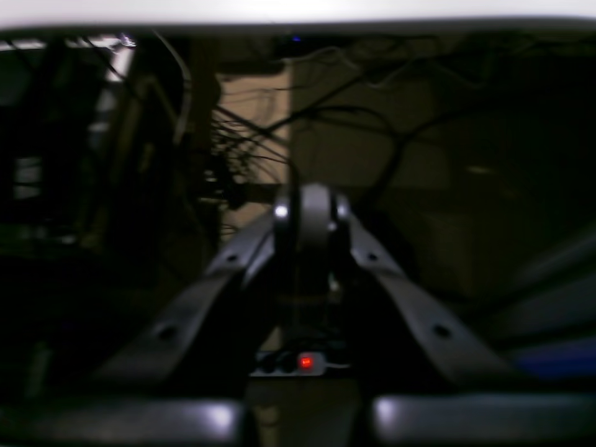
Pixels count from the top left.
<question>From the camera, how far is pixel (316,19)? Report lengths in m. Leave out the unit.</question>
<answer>0.188</answer>
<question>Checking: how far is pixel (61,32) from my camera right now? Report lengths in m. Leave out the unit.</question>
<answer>0.201</answer>
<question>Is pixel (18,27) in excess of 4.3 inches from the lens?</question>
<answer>yes</answer>
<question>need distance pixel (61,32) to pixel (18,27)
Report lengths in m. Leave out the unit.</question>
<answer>0.025</answer>
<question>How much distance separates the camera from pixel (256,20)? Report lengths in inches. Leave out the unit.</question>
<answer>7.5</answer>
